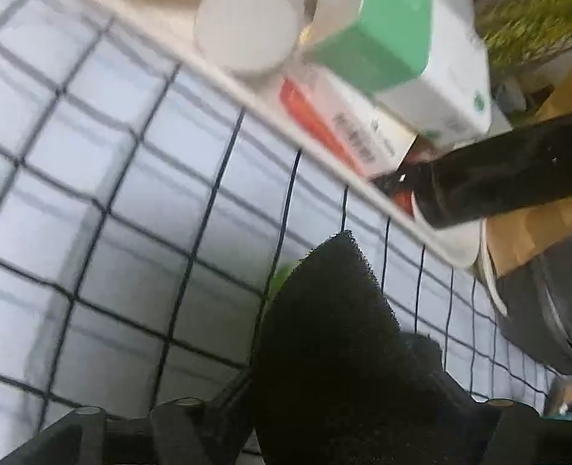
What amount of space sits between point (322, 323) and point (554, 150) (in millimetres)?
254

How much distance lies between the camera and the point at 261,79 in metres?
0.265

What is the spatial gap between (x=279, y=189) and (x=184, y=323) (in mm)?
99

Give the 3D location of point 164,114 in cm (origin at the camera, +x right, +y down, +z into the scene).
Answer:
(-6.1, -5.9, 21.7)

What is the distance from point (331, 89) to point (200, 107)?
8.6cm

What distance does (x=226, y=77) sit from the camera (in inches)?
9.37

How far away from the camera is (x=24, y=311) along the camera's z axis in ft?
0.492

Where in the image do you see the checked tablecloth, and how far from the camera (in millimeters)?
[43,163], 169 millimeters

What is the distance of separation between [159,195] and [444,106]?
18.3 cm

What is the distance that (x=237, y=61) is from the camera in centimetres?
22.8

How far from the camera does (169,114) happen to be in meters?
0.220

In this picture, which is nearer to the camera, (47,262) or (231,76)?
(47,262)

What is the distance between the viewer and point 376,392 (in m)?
0.127

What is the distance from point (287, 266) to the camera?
0.820 feet

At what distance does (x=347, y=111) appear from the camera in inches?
11.08

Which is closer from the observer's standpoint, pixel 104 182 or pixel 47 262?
pixel 47 262

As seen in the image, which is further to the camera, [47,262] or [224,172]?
[224,172]

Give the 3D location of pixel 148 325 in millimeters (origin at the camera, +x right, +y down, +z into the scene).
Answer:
(-60, 38, 187)
